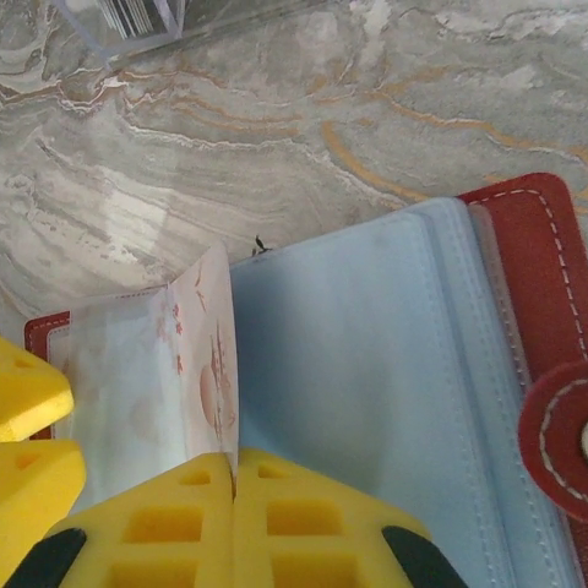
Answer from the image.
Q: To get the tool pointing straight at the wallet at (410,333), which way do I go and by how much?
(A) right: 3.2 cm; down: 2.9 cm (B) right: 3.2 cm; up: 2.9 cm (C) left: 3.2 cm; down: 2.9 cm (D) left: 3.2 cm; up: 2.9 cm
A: (B)
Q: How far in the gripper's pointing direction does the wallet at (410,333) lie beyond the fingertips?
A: 0.5 cm
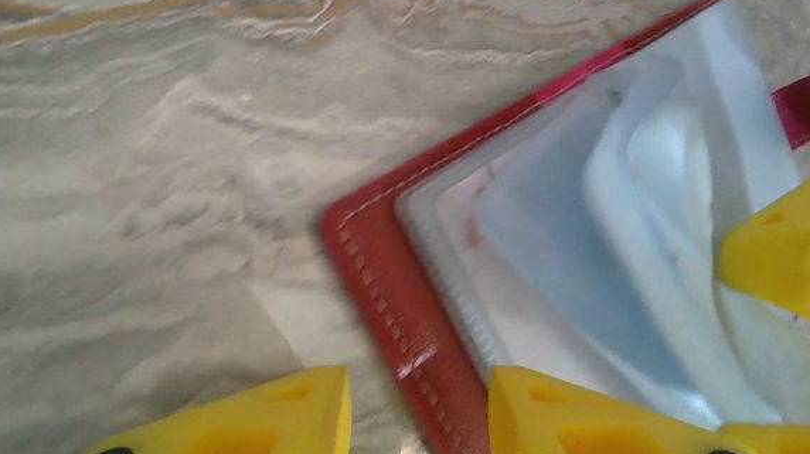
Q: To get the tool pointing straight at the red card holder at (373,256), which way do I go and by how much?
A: Left: 0.8 cm; up: 1.6 cm
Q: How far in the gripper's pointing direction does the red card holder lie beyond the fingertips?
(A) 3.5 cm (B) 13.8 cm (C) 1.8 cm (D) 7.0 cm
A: (C)
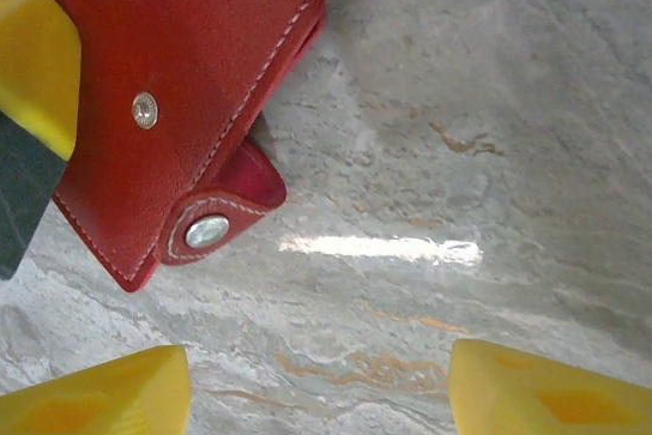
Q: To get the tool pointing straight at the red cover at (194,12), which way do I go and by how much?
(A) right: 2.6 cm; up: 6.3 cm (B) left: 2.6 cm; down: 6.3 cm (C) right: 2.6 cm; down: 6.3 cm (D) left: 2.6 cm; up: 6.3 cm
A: (D)
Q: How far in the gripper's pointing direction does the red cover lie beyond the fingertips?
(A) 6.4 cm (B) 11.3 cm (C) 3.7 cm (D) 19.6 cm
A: (C)
